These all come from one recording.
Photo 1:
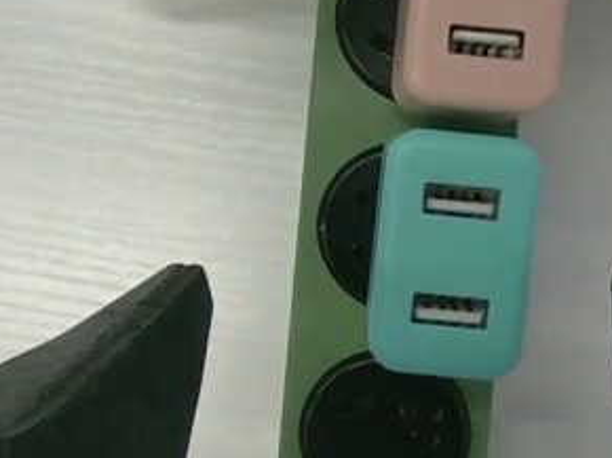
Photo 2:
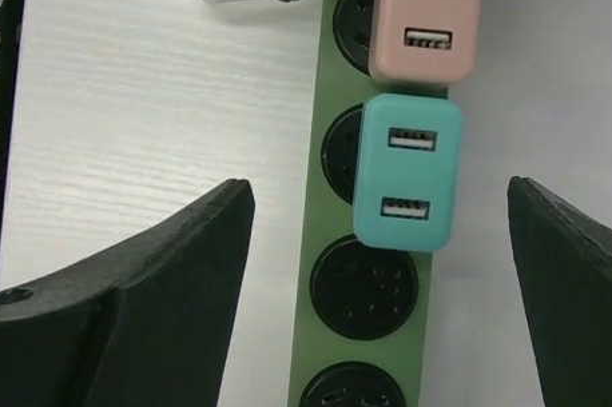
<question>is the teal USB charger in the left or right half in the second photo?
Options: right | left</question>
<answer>right</answer>
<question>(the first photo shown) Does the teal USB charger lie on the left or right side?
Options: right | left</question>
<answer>right</answer>
